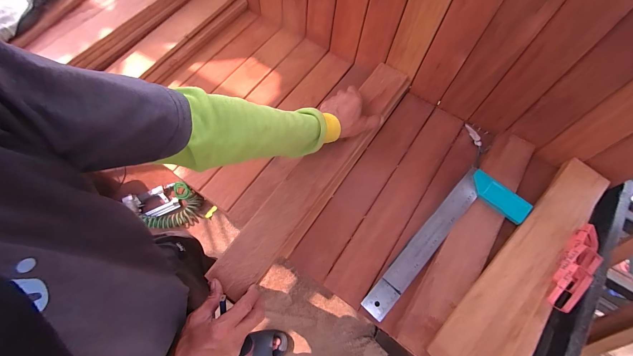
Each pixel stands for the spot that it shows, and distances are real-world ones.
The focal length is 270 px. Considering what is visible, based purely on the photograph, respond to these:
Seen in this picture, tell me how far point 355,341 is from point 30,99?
1231mm

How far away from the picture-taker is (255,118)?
34.3 centimetres

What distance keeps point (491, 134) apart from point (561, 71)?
0.488 feet

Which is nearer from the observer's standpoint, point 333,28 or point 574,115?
point 574,115

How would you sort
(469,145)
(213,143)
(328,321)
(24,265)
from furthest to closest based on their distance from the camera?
(328,321) → (469,145) → (213,143) → (24,265)

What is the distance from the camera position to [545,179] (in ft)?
1.614

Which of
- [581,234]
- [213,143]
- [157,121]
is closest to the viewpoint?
[157,121]

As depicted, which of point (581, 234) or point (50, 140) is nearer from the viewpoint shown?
point (50, 140)

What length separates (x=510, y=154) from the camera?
494 millimetres

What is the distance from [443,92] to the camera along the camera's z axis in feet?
1.752

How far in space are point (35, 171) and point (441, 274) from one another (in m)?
0.471

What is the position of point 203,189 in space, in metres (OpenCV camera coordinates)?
(-0.201, 0.021, 0.488)

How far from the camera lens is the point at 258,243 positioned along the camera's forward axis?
42.1cm

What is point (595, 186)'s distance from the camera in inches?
17.85

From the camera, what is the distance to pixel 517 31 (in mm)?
405

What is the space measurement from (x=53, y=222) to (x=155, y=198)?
1.251 meters

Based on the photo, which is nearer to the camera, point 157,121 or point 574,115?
point 157,121

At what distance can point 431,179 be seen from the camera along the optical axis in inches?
19.75

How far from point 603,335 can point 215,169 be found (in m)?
0.801

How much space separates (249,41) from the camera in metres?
0.638

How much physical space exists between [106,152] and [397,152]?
44.7 cm

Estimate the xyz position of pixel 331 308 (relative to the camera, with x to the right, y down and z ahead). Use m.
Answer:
(0.062, 0.558, 1.166)

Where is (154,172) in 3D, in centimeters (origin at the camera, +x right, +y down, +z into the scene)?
(-84.1, -2.7, 142.1)
